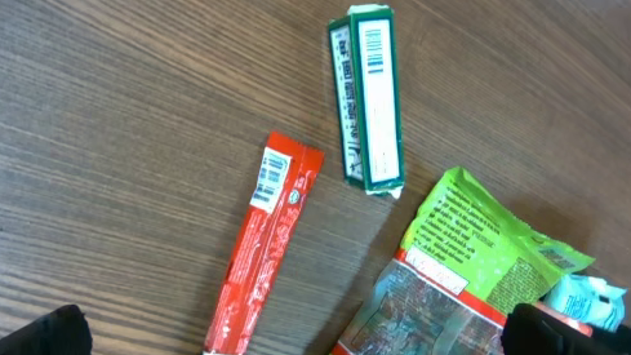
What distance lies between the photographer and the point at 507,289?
0.935 feet

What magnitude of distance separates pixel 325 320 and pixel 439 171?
12.4 cm

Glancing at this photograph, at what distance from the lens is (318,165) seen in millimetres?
244

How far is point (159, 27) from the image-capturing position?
0.665ft

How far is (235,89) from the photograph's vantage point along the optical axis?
22.2cm

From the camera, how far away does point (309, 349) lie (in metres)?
0.267

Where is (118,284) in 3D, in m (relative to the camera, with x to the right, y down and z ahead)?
(-0.103, 0.056, 0.213)

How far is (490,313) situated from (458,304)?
27 mm

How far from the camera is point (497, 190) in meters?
0.310

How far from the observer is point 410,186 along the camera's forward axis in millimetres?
278

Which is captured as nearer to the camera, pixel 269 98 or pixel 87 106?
pixel 87 106

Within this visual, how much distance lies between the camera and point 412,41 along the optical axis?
262mm

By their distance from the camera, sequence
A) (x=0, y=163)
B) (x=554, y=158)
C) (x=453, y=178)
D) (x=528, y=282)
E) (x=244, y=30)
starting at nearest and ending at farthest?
(x=0, y=163), (x=244, y=30), (x=453, y=178), (x=528, y=282), (x=554, y=158)

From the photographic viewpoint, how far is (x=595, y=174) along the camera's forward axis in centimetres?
35.2

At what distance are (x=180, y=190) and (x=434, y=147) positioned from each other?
0.165m

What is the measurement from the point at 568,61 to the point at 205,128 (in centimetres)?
27.4

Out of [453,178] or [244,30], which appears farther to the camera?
[453,178]

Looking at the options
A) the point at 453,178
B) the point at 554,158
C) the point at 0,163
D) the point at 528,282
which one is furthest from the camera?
the point at 554,158

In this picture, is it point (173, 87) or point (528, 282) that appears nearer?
point (173, 87)

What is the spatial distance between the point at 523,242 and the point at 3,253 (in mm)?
298

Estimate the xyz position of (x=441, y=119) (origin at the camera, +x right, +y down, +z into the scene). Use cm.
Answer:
(8.3, -3.8, 28.0)

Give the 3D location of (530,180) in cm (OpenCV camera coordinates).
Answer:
(16.3, 0.2, 32.2)

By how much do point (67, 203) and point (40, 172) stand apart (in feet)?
0.062
